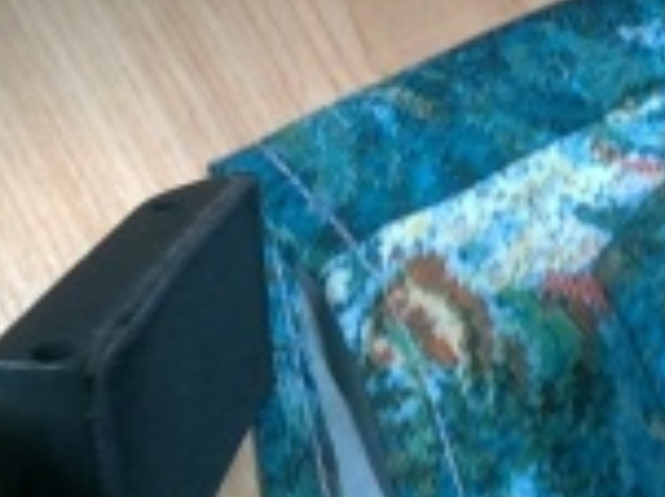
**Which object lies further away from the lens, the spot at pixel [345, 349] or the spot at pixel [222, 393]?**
spot at pixel [345, 349]

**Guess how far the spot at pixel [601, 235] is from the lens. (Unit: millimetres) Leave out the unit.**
108

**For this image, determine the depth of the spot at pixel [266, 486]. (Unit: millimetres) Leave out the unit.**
102

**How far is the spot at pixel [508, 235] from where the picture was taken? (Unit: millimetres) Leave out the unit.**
109

